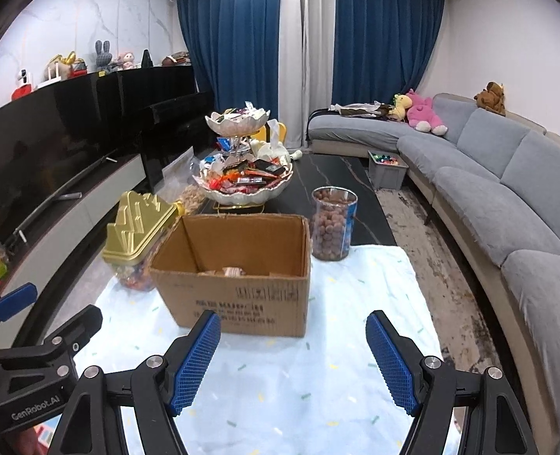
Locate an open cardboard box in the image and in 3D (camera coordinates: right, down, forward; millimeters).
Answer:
[242, 291], at (-49, 82, 305)

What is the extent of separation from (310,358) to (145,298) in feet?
1.196

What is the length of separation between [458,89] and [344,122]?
5.024 ft

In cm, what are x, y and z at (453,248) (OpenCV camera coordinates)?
(99.7, 10.2, 112.0)

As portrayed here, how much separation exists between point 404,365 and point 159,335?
17.08 inches

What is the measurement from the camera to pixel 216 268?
1.598ft

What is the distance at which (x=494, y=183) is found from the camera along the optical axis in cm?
93.8

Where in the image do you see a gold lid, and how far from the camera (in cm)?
[139, 224], 45.0 cm

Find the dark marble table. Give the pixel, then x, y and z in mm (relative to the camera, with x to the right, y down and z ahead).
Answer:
(328, 174), at (194, -217, 939)

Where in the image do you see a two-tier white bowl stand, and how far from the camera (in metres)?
(246, 185), 0.625 metres

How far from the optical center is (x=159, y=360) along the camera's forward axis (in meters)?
0.074

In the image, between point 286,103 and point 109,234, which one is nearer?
point 109,234

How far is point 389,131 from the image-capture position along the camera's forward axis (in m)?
1.740

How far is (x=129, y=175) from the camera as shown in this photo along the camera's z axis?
57.82 inches

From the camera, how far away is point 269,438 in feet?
0.769

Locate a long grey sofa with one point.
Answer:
(504, 189)

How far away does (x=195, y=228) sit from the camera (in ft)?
1.428

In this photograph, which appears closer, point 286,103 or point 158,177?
point 158,177

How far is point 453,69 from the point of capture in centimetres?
172.7

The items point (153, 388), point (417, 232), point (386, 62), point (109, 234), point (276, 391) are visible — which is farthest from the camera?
point (386, 62)

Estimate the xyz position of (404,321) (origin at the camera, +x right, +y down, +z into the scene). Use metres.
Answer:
(0.232, 0.171, 0.379)

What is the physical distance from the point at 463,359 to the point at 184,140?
8.026 ft

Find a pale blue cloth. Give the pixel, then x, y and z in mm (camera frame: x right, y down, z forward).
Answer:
(289,388), at (12, 239, 301)
